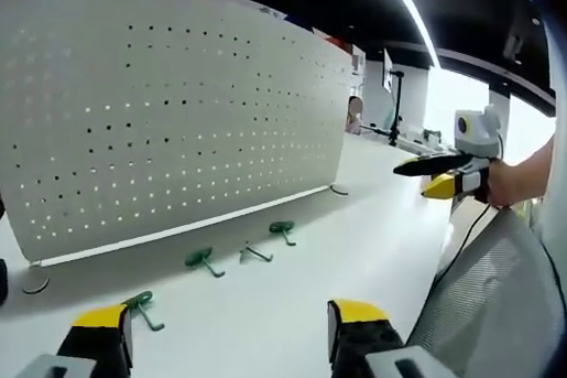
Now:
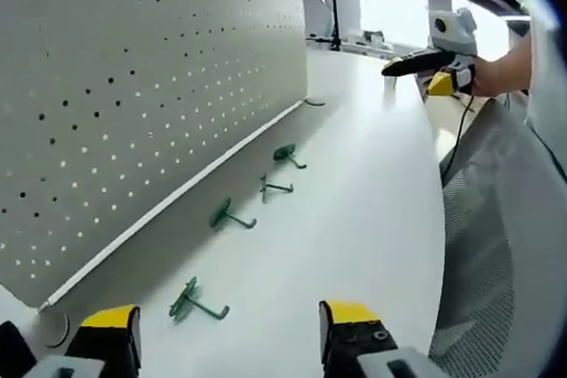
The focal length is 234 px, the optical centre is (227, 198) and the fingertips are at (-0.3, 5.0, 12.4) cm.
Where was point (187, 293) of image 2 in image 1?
[139, 302]
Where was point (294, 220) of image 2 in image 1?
[257, 284]
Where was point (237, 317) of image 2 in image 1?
[167, 335]
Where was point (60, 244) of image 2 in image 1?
[68, 225]
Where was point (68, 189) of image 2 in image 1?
[91, 189]
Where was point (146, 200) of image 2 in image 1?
[147, 225]
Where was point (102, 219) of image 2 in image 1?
[107, 224]
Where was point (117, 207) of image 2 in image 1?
[122, 220]
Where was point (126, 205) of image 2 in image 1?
[129, 221]
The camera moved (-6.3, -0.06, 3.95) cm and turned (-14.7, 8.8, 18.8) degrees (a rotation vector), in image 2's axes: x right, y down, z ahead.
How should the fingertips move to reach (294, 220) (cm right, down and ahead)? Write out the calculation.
Match in image 1: (257, 284)
Lens distortion: small
With the camera's turn undone = (257, 284) rotated by (14.7, -8.8, -18.8) degrees = (236, 213)
Parallax in x = 236 - 294 = -58 px
Pixels from centre = 236 - 227 = 9 px
Depth = (focal length * move right - pixels from centre * move ahead) / parallax = (234 * (-6.3) - 9 * 3.95) / (-58) = (-1474.2 - 35.55) / (-58) = -1509.75 / (-58) = 26.0 cm
Right of the camera: about 7.7 cm
Down from the camera: about 2.6 cm
From the fingertips = (right, down, depth) - fingertips = (7.7, 2.6, 26.0) - (-0.3, 5.0, 12.4) = (8.0, -2.4, 13.6) cm
Would the fingertips close on that exact spot? no
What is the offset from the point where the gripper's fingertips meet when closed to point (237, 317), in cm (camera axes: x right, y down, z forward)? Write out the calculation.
Match in image 1: (167, 335)
Lens distortion: large, but it mostly cancels out here
With the camera's turn undone = (167, 335) rotated by (14.7, -8.8, -18.8) degrees = (172, 284)
Parallax in x = 172 - 237 = -65 px
Pixels from centre = 172 - 227 = -55 px
Depth = (focal length * move right - pixels from centre * move ahead) / parallax = (234 * (-6.3) - (-55) * 3.95) / (-65) = (-1474.2 - (-217.25)) / (-65) = -1256.95 / (-65) = 19.3 cm
Right of the camera: about 0.8 cm
Down from the camera: about 10.9 cm
From the fingertips = (right, down, depth) - fingertips = (0.8, 10.9, 19.3) - (-0.3, 5.0, 12.4) = (1.1, 5.9, 6.9) cm
Would the fingertips close on that exact spot? no
